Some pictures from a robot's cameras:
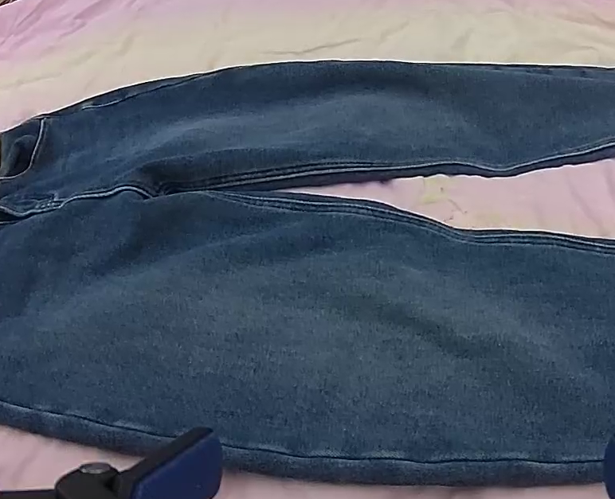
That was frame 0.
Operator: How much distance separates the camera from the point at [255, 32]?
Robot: 83 cm
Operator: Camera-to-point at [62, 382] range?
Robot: 40 cm
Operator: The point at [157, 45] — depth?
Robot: 85 cm
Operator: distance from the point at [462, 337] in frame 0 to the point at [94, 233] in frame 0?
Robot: 33 cm
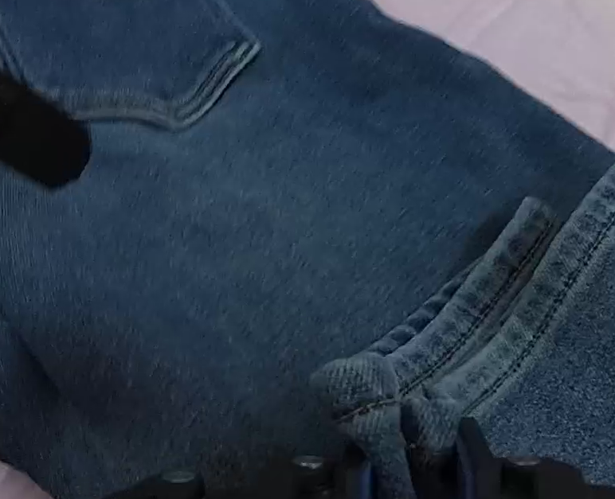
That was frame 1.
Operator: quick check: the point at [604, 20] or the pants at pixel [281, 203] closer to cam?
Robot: the pants at pixel [281, 203]
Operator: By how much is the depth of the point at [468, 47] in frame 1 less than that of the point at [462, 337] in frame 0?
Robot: 9 cm
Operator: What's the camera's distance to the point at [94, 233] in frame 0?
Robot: 51 cm
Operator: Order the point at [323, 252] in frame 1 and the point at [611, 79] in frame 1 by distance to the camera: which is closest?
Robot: the point at [323, 252] in frame 1
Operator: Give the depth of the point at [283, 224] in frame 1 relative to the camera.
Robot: 20 cm
